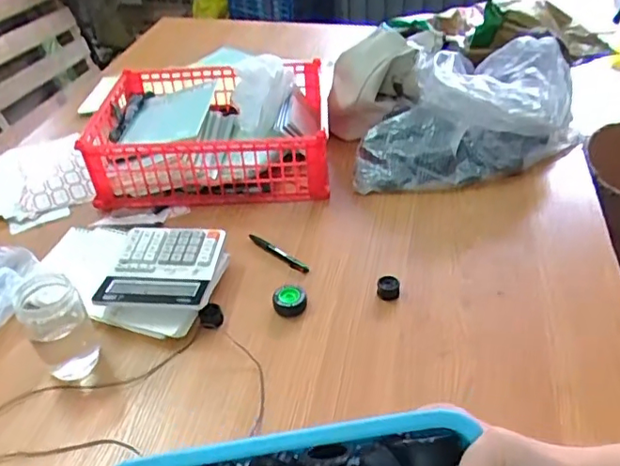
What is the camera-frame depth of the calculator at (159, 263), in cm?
88.8
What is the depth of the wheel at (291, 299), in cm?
87.1
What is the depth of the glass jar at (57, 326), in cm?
78.7
